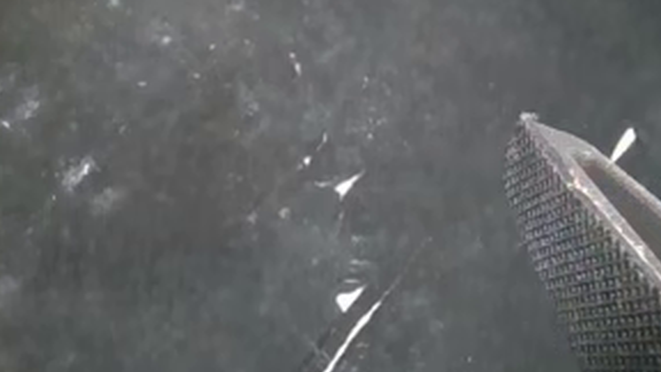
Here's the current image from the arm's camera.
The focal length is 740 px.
The distance from the camera to the point at column 620, row 331 comes out to 4 inches.
The distance from the camera to the point at column 423, row 148 comes out to 13 inches.
The distance from the camera to the point at column 306, row 327 comes out to 11 inches.
The distance from the camera to the point at column 430, row 53 comes out to 14 inches.
